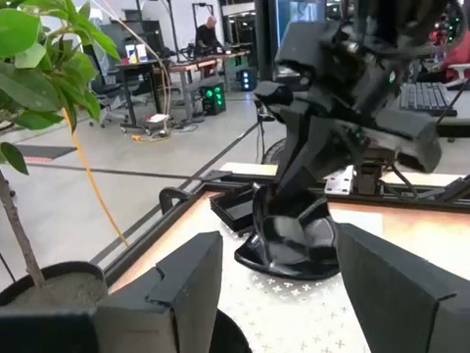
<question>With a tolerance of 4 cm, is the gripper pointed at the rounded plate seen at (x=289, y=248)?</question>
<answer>No</answer>
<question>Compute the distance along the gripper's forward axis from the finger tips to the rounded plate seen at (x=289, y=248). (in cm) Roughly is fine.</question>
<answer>14 cm</answer>
